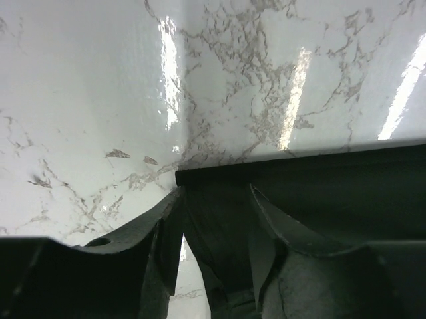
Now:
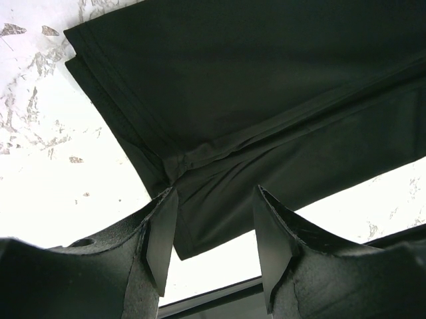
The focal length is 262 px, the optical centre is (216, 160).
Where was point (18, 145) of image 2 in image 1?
[92, 229]
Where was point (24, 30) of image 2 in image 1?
[128, 156]
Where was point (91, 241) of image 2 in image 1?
on the gripper
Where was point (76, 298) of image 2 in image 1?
on the gripper
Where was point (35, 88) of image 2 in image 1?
[122, 196]
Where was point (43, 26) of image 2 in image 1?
[146, 156]
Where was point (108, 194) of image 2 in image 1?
hidden
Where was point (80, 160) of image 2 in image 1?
hidden
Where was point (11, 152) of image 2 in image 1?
[85, 232]
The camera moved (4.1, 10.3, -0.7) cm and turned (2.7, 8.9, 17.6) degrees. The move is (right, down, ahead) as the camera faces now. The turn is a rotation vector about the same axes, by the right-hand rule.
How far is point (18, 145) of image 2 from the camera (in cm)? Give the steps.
Same point in image 1: (92, 229)
Lens distortion: small
With the camera's turn undone = (92, 229) rotated by (-2.7, -8.9, -17.6) degrees = (68, 293)
Parallax in y = 293 - 145 = 148 px
Pixels from centre = 293 - 160 = 133 px
Depth = (focal length * move down - pixels from centre * move ahead) / parallax = (262 * 10.3 - 133 * (-0.7)) / 148 = (2698.6 - (-93.1)) / 148 = 2791.7 / 148 = 18.9 cm
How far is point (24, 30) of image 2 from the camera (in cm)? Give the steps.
Same point in image 1: (128, 156)
Lens distortion: small
With the camera's turn undone = (128, 156) rotated by (-2.7, -8.9, -17.6) degrees = (85, 204)
Parallax in y = 204 - 30 = 174 px
Pixels from centre = 204 - 160 = 44 px
Depth = (focal length * move down - pixels from centre * move ahead) / parallax = (262 * 10.3 - 44 * (-0.7)) / 174 = (2698.6 - (-30.8)) / 174 = 2729.4 / 174 = 15.7 cm
